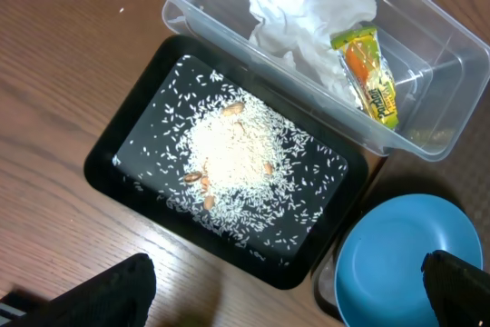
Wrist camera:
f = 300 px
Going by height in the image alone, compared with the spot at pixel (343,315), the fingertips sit higher.
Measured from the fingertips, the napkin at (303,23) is 12.1 inches away.
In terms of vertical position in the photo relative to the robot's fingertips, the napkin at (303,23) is further up.
